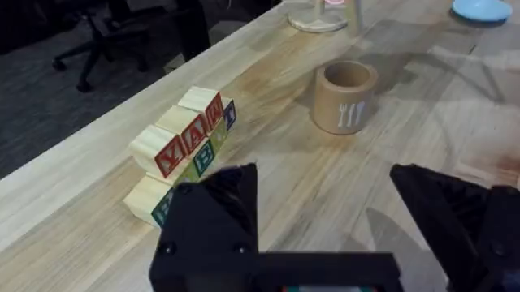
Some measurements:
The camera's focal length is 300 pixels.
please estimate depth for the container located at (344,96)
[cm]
27.9
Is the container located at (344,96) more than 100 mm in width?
No
